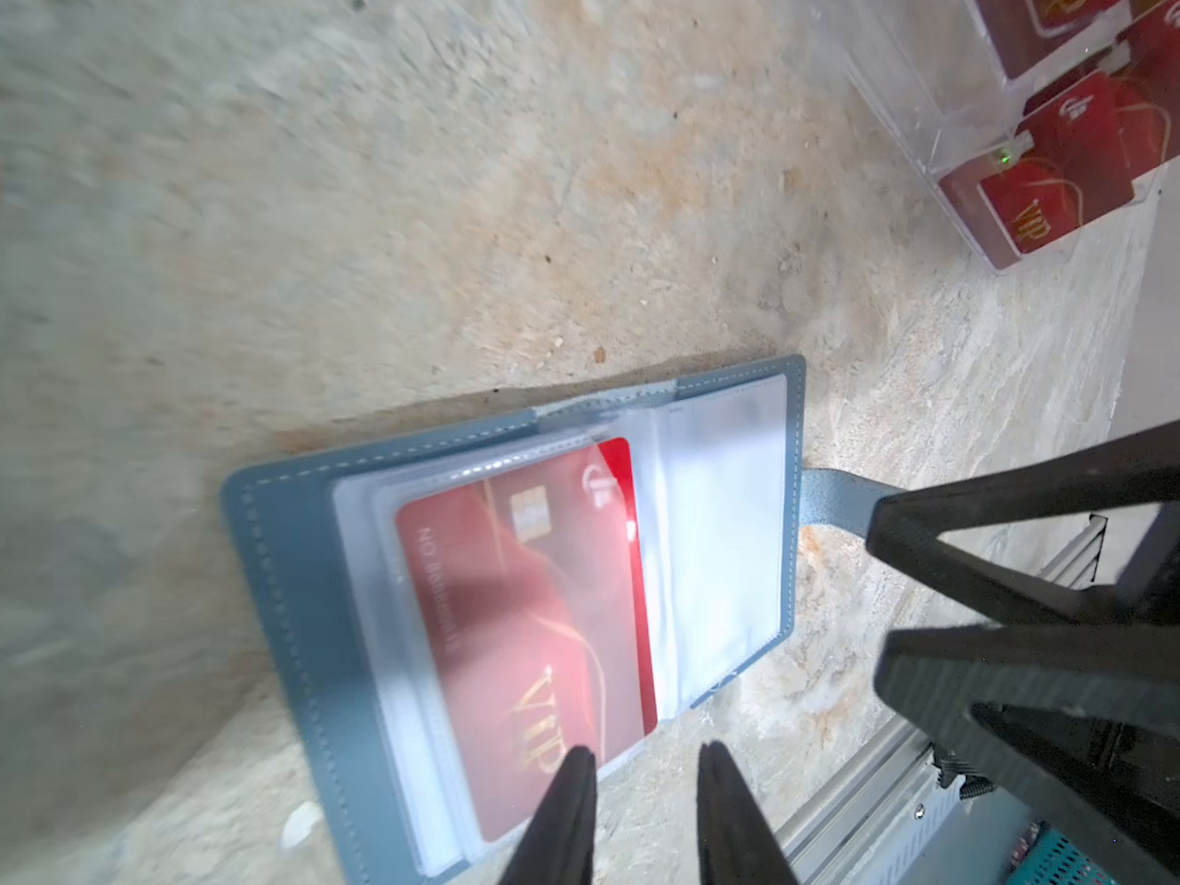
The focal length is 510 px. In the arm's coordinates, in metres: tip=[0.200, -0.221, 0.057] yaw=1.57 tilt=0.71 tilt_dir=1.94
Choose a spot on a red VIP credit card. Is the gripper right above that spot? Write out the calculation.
Red VIP credit card: pixel (519, 546)
Where the gripper would land: (535, 671)
Gap right in the image ≈ -0.003 m
Gap up in the image ≈ 0.031 m
Image right, in the arm's axes = (cos(yaw), sin(yaw)) = (cos(1.57), sin(1.57)) = (0.001, 1.000)
Image up, in the arm's axes = (-sin(yaw), cos(yaw)) = (-1.000, 0.001)
Move = gap right · image right + gap up · image up = -0.003 · (0.001, 1.000) + 0.031 · (-1.000, 0.001) = (-0.031, -0.003) m
Target = tip + move = (0.200, -0.221) + (-0.031, -0.003) = (0.169, -0.224) m
Length of the move = √((-0.031)² + (-0.003)²) = 0.031 m
Lined up (within 0.02 m)? 0.031 ≥ 0.02, so no
